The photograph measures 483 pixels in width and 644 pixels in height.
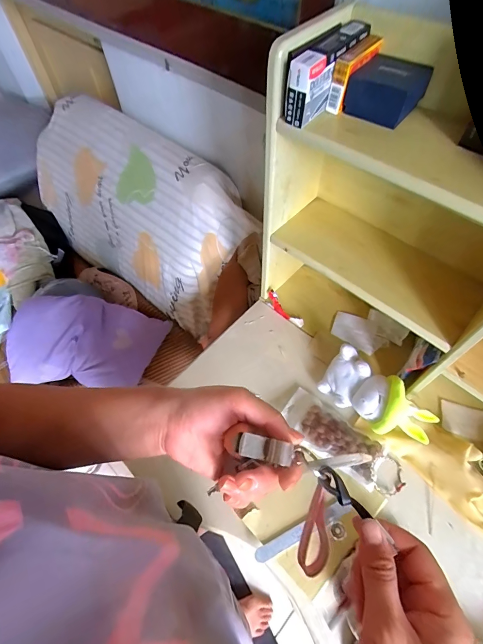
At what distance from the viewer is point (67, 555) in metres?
0.171

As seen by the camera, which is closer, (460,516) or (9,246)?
(460,516)

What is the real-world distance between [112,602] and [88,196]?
47.85 inches

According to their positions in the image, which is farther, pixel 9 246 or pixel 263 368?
pixel 9 246

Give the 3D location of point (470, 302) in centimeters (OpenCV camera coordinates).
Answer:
(37.8, -3.2, 55.9)

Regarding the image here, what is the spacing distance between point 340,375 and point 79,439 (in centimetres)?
47.8

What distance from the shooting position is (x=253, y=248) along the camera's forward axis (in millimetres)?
1073

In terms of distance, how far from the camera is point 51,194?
1235 mm

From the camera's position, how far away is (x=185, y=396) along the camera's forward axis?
0.922 feet

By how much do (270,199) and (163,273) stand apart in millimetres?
527

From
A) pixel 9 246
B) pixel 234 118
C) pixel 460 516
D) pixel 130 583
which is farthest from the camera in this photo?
pixel 9 246

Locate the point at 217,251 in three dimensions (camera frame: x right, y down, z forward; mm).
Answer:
(-73, -208, 1001)

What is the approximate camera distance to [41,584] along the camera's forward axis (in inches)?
6.17

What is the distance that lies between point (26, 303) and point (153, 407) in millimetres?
915

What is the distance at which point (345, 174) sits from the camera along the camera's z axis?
593 mm

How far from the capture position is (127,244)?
1.084 metres

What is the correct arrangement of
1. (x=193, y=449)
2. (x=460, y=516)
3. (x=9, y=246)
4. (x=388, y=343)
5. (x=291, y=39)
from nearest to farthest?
(x=193, y=449)
(x=291, y=39)
(x=460, y=516)
(x=388, y=343)
(x=9, y=246)

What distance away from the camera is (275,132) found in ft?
1.516

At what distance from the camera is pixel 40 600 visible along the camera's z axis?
153mm

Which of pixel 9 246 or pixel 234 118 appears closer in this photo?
pixel 234 118

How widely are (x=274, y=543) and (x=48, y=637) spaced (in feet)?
1.523

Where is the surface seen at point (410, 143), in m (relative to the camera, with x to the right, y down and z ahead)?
(0.222, -0.234, 0.443)

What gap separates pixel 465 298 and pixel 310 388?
0.320 metres
